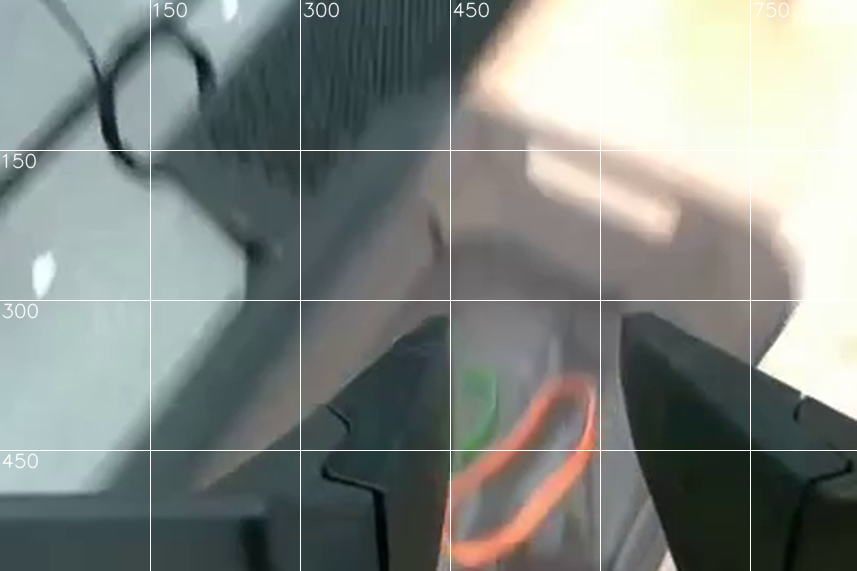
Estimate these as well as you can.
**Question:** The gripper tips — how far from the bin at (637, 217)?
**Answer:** 13.9 cm

